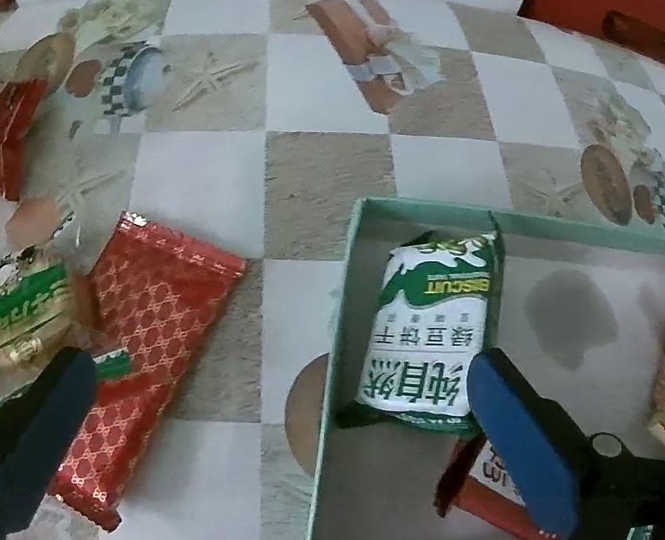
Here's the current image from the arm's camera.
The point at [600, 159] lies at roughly 23 cm from the camera.
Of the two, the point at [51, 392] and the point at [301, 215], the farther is the point at [301, 215].
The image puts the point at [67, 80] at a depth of 20 cm.
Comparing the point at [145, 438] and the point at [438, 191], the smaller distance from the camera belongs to the point at [145, 438].
